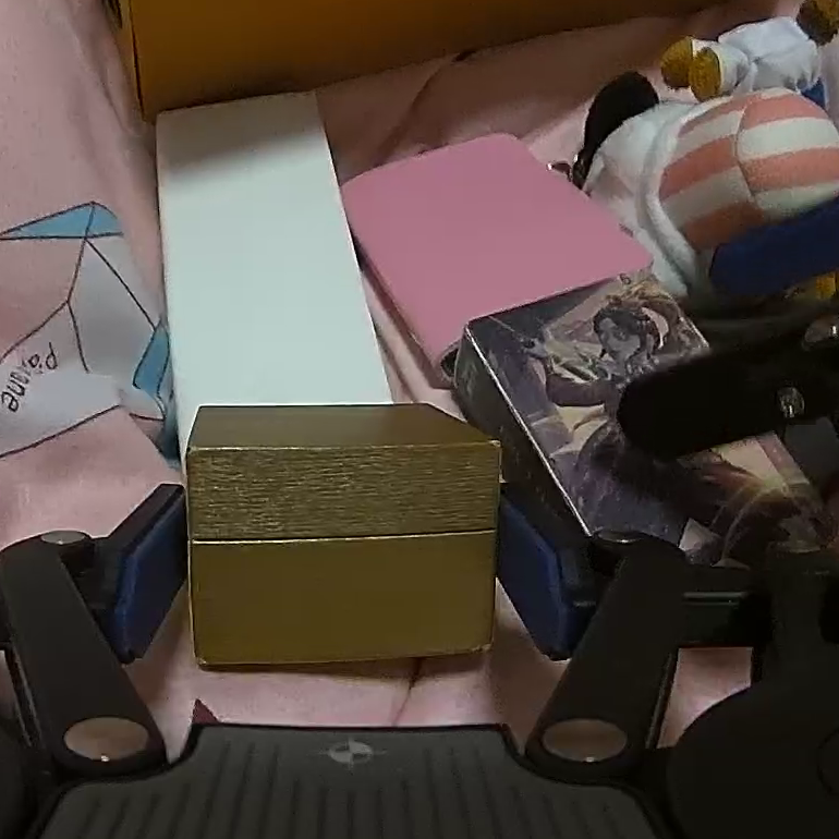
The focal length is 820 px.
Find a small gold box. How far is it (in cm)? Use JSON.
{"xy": [343, 539], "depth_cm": 12.9}
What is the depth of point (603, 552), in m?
0.103
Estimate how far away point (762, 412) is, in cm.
13.5
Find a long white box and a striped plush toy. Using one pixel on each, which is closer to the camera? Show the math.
Long white box: at (265, 257), depth: about 25.2 cm
Striped plush toy: at (750, 169), depth: about 20.8 cm
Comparison: 20.8 < 25.2
Answer: striped plush toy
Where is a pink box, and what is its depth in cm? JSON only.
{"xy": [487, 234], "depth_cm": 25.8}
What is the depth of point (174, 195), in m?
0.259
